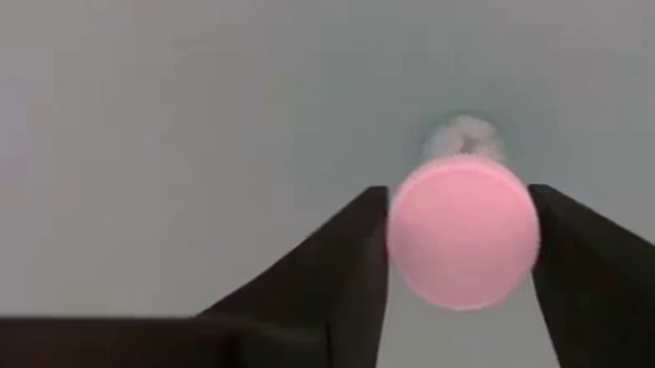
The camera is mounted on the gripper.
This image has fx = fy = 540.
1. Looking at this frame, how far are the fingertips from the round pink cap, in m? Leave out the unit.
0.020
